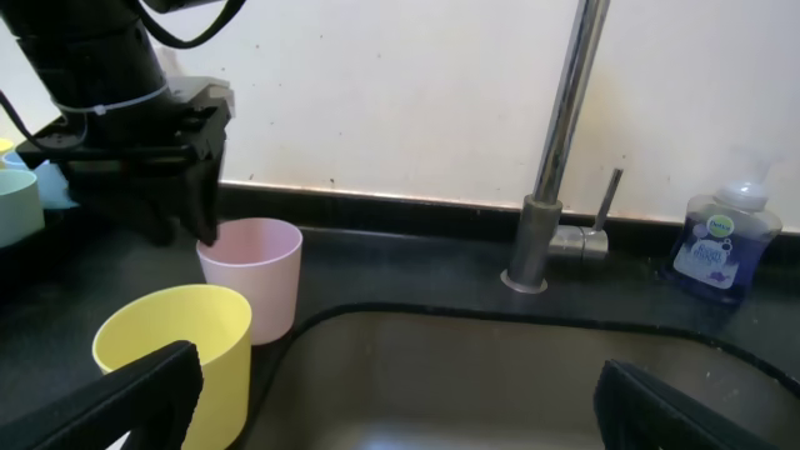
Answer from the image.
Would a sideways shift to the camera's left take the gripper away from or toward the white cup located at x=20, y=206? Toward.
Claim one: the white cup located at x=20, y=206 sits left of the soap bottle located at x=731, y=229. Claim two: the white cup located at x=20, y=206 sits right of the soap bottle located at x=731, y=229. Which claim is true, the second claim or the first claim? The first claim.
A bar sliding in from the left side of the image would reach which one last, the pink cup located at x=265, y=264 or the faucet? The faucet.
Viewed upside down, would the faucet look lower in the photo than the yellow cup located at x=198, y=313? Yes.
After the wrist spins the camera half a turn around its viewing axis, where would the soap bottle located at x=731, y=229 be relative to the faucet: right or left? Left.
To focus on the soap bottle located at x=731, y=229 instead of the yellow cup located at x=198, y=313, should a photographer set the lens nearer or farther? Farther.
